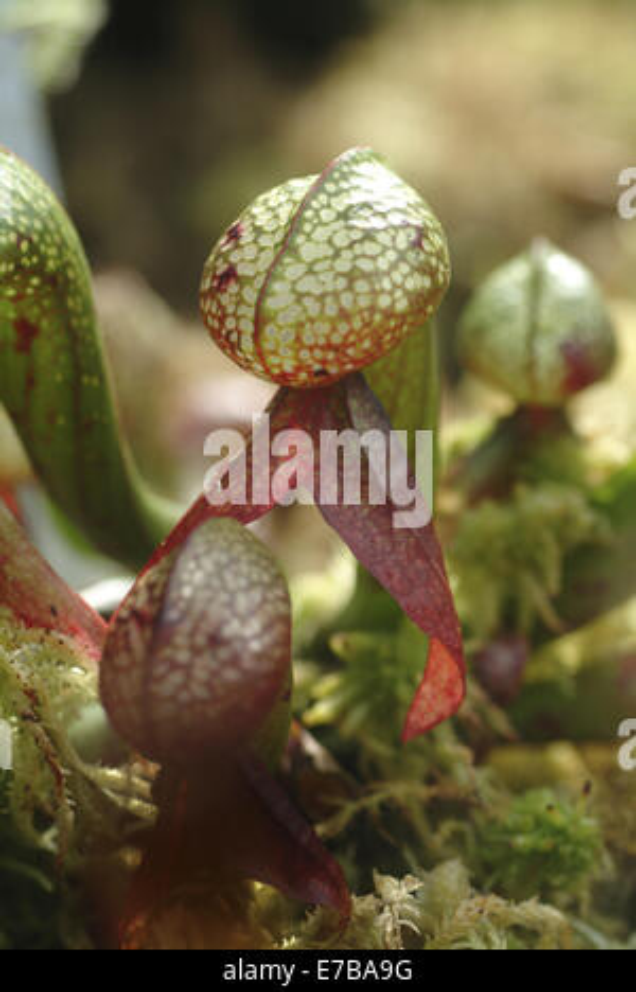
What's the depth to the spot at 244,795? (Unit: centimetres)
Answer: About 25.4 centimetres.
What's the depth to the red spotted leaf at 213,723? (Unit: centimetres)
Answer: About 23.5 centimetres.
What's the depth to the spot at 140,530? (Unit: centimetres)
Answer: About 33.4 centimetres.
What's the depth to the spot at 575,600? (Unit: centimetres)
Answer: About 35.1 centimetres.
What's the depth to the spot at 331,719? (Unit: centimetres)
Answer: About 32.7 centimetres.
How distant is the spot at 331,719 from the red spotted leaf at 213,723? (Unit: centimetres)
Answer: About 9.5 centimetres.
